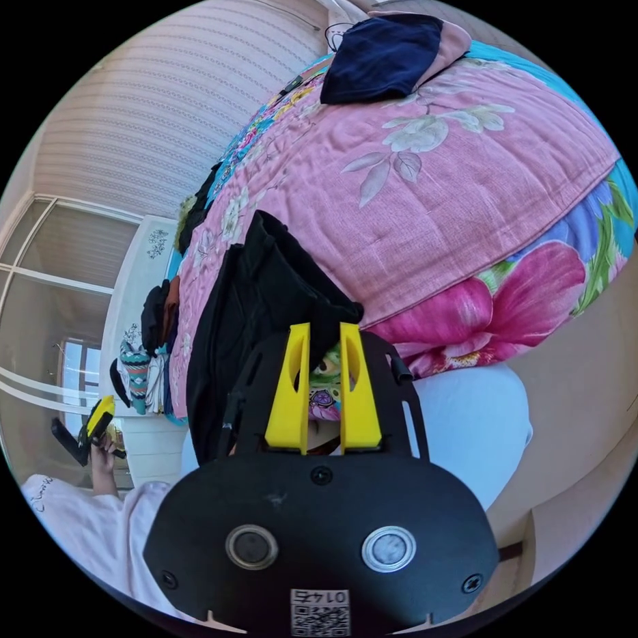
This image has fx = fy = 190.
Operator: the depth at the point at [257, 432] in centimeters? No need to be exact. Answer in a sentence.
Robot: That's 6 centimeters.
Operator: what is distance of the point at [348, 282] to the camera
(in centimeters) No need to be exact. Answer in a sentence.
Robot: I'd say 18 centimeters.
Operator: how about the point at [445, 228], is it farther than 30 centimeters from the camera
Return a boolean.
Robot: false
